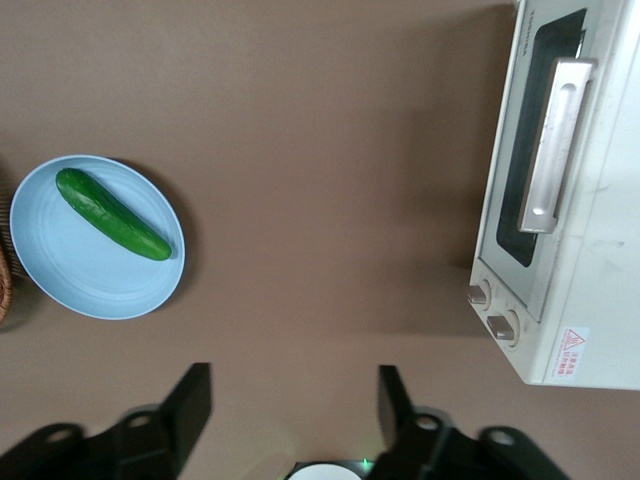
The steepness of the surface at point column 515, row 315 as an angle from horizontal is 88 deg.
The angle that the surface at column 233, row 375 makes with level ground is 0 deg.
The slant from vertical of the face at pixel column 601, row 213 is 87 deg.
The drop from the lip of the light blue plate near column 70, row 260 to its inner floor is 2 cm.
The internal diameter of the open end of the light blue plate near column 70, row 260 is 21 cm.
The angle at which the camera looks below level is 71 deg.
